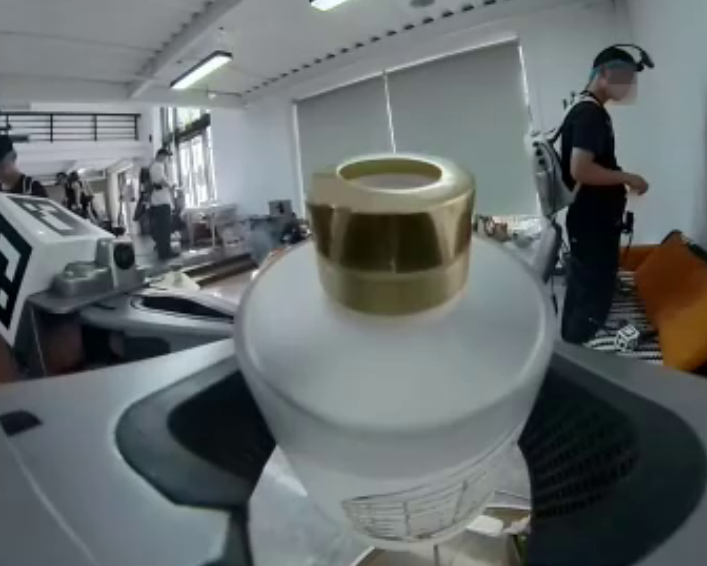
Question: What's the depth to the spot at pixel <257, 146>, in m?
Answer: Around 4.730 metres

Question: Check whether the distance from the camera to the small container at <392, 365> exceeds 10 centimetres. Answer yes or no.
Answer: No

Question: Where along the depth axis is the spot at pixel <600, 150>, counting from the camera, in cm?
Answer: Around 99.3 centimetres

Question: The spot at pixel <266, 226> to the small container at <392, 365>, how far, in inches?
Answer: Around 186.3 inches

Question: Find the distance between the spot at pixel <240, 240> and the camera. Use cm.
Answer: Around 513.7 centimetres

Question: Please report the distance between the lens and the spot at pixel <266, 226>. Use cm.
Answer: Around 454.7 centimetres

